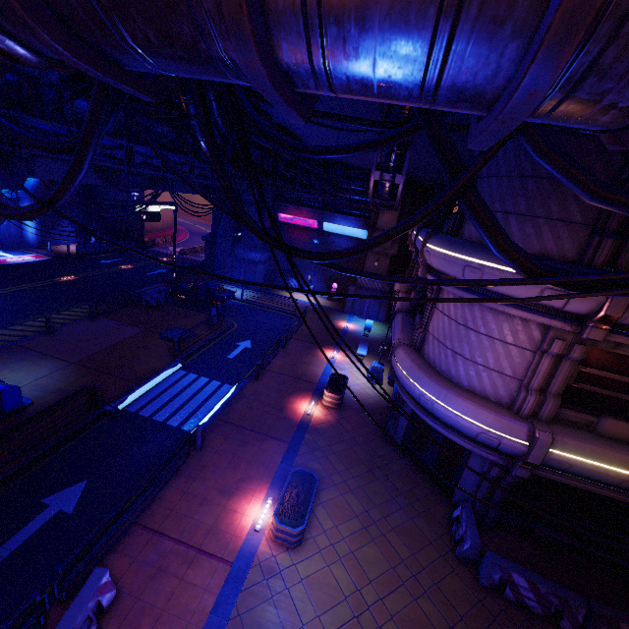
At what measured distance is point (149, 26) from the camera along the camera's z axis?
81.4 inches

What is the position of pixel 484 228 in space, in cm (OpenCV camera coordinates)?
(164, -83, 305)

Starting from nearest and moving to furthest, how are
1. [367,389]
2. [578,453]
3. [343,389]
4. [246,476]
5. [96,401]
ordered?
1. [578,453]
2. [246,476]
3. [96,401]
4. [343,389]
5. [367,389]

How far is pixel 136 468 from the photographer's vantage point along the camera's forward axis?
1120 cm

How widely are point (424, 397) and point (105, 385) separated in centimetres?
1410

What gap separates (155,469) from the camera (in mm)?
9695

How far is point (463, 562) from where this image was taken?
9914mm

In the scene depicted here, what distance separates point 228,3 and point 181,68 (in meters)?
1.11

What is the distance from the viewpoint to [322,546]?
960 centimetres

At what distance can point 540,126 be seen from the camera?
2.90m

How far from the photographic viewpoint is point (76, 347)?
17.2 metres

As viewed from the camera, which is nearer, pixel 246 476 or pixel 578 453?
pixel 578 453

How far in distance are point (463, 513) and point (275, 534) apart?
251 inches

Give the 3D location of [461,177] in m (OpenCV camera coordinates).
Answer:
(1.34, -1.25, 2.86)

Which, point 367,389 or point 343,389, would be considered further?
point 367,389

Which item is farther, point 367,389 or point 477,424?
point 367,389

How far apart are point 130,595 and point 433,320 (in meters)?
12.2

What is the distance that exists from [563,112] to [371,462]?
44.2 feet

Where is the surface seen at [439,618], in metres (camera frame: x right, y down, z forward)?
(3.35, 8.12, 8.40)

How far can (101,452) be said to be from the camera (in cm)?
1155

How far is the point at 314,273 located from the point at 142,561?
28.4 metres

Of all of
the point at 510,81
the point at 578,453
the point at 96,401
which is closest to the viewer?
the point at 510,81

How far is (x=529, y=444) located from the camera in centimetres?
922
